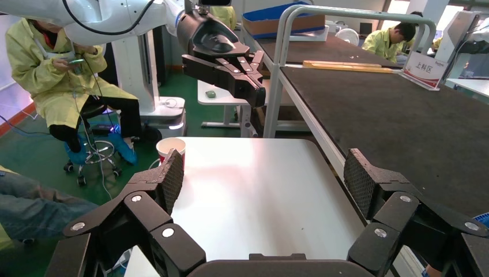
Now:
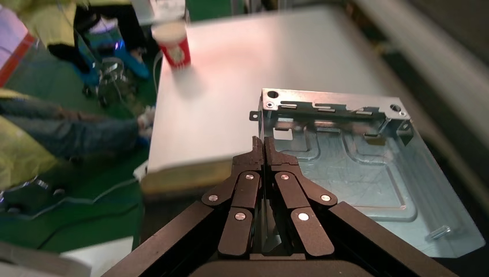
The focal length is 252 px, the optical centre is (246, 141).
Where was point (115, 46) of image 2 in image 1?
[111, 129]
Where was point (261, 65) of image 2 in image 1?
[244, 184]
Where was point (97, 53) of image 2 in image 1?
[92, 133]
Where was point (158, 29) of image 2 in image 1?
[162, 141]
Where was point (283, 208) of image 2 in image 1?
on the gripper
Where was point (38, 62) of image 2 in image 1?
[27, 132]
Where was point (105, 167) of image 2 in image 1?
hidden
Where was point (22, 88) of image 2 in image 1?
[0, 155]
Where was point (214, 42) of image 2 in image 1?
[206, 157]
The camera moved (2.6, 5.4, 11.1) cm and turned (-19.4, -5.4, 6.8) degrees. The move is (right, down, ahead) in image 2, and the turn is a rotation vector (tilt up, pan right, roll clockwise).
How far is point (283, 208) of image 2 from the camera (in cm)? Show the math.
In image 1: it moves with the camera, so can't triangulate
Depth by eye ≈ 9.8 cm
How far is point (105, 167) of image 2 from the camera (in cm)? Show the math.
In image 1: hidden, so can't triangulate
Depth by eye ≈ 142.9 cm
